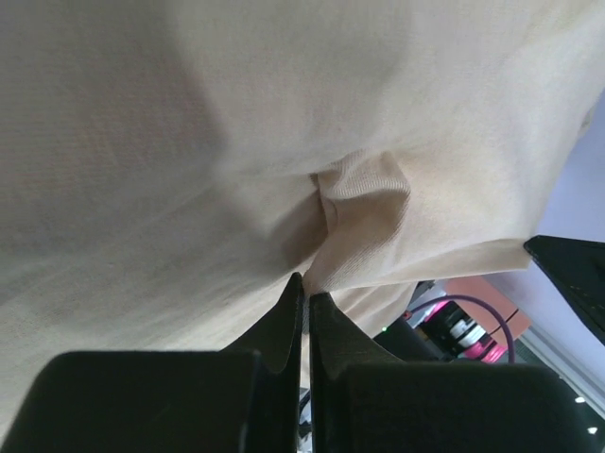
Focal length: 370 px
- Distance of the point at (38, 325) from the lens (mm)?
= 81
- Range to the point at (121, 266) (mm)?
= 85
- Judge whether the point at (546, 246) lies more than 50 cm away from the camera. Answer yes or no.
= No
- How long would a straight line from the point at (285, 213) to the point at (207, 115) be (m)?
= 0.05
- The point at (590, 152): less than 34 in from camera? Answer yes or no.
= Yes
